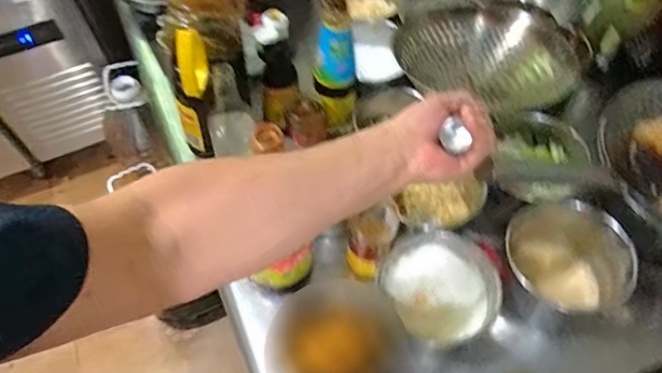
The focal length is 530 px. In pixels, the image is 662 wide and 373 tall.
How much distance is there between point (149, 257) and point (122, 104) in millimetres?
1125

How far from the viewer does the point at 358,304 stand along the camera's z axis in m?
0.69

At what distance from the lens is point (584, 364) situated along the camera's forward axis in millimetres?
686

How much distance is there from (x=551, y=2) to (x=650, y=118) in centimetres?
40.9

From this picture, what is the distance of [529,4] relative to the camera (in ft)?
3.39

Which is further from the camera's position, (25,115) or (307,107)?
(25,115)

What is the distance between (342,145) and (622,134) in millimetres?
456

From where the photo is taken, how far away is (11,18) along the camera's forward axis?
1207mm

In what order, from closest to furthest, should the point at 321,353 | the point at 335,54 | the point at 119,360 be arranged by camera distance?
the point at 321,353
the point at 335,54
the point at 119,360

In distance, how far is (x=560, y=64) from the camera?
0.79m

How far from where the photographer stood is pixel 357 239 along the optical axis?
709 millimetres

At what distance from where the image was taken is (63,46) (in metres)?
1.31

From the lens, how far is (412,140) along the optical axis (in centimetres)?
48.2

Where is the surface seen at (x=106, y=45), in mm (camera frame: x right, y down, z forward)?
(-570, -359, 1346)

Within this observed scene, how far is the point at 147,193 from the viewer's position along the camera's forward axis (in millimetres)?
377

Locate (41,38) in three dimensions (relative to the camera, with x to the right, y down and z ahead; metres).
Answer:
(-0.701, -0.358, 1.283)

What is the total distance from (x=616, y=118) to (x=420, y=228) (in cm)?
30.3

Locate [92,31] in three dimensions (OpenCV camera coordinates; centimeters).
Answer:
(-58.6, -38.2, 130.3)

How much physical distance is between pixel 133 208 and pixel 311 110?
0.48m

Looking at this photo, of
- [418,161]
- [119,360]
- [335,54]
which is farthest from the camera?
[119,360]

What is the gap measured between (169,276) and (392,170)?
0.693 ft

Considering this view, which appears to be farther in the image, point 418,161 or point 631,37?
point 631,37

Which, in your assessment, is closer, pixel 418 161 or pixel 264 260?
pixel 264 260
